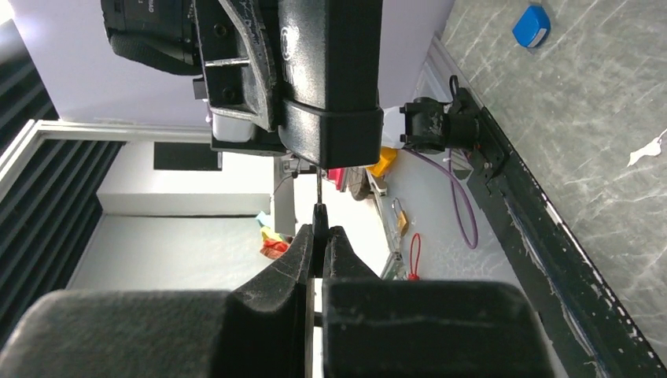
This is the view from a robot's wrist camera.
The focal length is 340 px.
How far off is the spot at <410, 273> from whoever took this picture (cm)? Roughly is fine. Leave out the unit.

88

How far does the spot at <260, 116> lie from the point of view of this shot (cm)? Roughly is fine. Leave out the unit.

13

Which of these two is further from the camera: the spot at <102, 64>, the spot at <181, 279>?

spot at <181, 279>

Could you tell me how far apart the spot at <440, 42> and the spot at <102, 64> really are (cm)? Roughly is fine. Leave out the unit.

74

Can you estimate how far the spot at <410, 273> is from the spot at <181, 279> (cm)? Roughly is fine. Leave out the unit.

281

